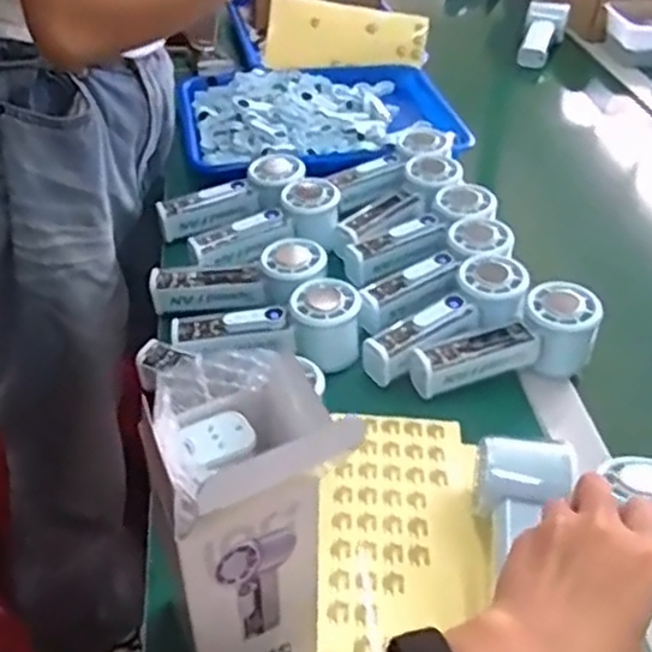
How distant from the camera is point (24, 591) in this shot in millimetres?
1009

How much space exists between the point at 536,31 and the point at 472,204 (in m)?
0.61

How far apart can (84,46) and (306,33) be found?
1.539 feet

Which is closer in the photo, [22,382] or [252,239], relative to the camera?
[252,239]

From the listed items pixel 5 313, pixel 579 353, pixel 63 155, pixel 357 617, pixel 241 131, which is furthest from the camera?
pixel 241 131

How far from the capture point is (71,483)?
91.1 cm

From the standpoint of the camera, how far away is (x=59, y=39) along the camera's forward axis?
59.0 cm

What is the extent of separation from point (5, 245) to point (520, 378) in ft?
1.64

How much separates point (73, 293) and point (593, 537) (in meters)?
0.56

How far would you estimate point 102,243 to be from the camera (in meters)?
0.76

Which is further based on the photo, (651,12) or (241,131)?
(651,12)

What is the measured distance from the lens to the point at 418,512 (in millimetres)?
529

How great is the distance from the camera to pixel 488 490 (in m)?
0.51

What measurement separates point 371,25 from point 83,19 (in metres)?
0.54

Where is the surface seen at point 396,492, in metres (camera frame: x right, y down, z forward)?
(0.049, 0.117, 0.538)

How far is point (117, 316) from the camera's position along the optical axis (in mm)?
832

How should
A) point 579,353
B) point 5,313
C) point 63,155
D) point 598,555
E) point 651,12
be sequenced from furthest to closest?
1. point 651,12
2. point 5,313
3. point 63,155
4. point 579,353
5. point 598,555

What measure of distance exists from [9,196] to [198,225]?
0.599ft

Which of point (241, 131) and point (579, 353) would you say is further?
point (241, 131)

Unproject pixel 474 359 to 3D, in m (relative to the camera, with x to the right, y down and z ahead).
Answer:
(0.116, 0.026, 0.606)

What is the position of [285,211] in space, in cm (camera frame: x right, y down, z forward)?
(-3.9, -10.9, 73.0)

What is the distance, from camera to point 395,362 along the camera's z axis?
615 mm

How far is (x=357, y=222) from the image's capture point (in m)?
0.74
